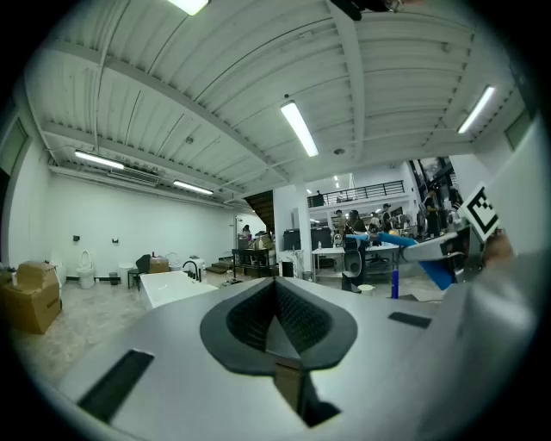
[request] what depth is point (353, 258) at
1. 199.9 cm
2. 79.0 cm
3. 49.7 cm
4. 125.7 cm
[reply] 1. 199.9 cm
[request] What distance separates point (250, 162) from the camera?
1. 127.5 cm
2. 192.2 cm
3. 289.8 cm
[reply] 3. 289.8 cm
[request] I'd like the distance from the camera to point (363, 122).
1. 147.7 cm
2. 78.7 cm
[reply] 1. 147.7 cm
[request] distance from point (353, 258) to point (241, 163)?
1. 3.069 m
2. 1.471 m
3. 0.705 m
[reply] 1. 3.069 m
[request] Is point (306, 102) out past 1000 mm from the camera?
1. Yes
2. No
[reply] 1. Yes
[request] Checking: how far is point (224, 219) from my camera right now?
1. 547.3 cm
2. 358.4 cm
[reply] 1. 547.3 cm
